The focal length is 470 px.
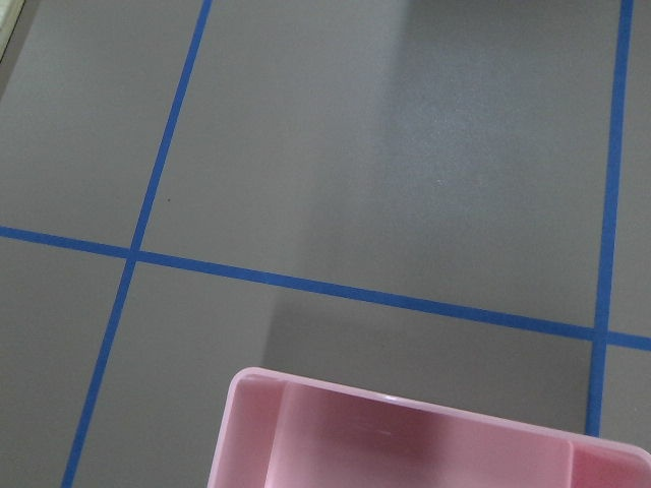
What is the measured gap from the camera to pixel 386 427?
0.37m

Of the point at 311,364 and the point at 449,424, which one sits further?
the point at 311,364

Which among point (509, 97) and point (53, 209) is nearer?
point (509, 97)

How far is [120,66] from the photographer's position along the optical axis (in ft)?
1.61

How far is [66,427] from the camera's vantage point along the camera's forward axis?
0.41m

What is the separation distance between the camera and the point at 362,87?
0.44m

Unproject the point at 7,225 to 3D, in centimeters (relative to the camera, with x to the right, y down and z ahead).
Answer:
(-31.9, -1.7, 46.9)

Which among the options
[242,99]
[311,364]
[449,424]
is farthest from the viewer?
[242,99]

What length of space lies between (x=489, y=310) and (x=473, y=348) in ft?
0.11

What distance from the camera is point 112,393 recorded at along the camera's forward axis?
0.41 meters

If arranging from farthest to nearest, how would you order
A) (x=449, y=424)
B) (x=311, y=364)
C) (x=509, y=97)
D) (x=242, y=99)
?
1. (x=242, y=99)
2. (x=509, y=97)
3. (x=311, y=364)
4. (x=449, y=424)

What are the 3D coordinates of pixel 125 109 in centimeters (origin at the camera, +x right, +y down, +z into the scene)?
(-20.5, -13.6, 47.8)

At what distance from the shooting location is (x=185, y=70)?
1.567ft

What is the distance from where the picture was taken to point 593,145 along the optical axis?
1.298 feet

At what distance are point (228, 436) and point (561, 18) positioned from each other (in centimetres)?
44.6

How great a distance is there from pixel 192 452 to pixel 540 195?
1.182 feet

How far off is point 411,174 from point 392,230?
0.05 m

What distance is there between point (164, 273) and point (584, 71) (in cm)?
41.6

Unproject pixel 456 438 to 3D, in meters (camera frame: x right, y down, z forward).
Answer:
(0.099, 0.150, 0.359)

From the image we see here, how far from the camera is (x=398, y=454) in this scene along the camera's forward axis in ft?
1.19

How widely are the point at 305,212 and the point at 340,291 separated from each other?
0.08 meters

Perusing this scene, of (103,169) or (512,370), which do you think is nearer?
(512,370)

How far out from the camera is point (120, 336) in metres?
0.42
